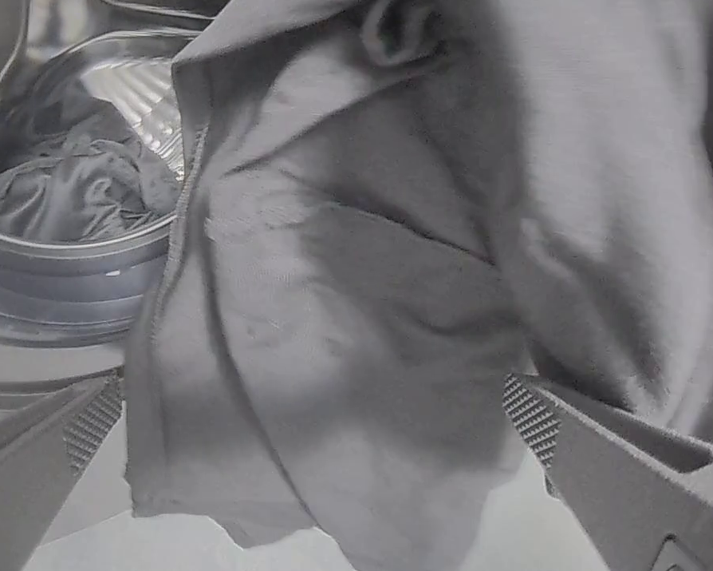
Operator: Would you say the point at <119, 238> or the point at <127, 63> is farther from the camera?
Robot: point at <127, 63>
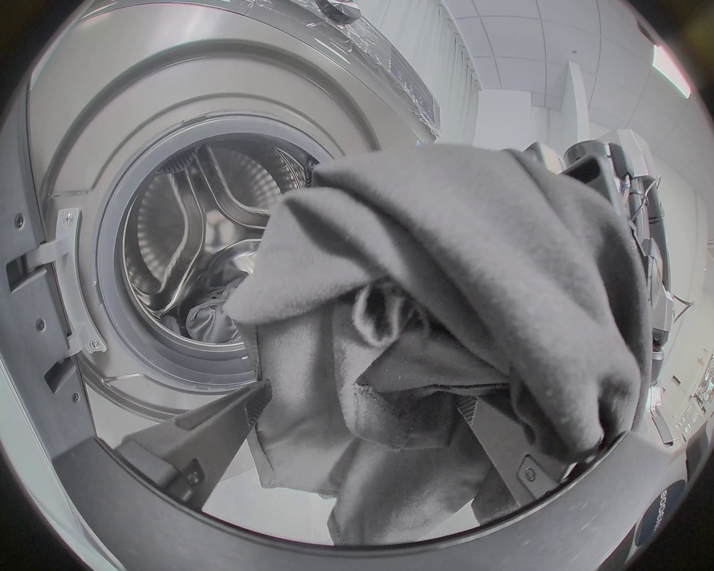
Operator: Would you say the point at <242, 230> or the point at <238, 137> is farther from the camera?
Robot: point at <242, 230>
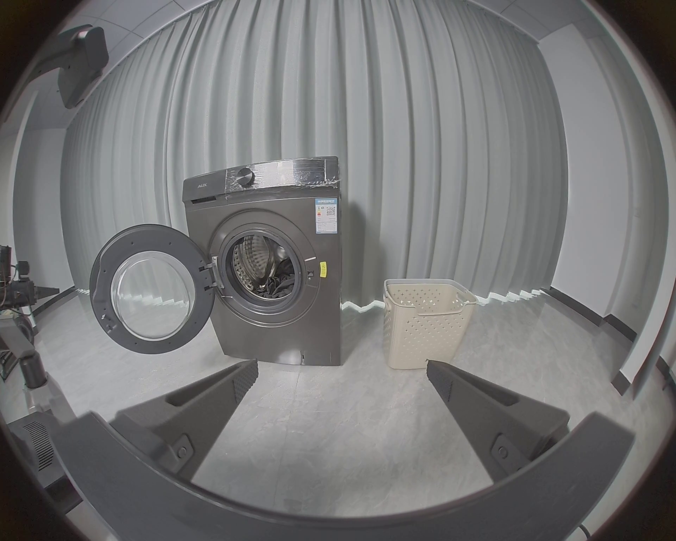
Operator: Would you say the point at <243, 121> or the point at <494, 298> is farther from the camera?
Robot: point at <494, 298>
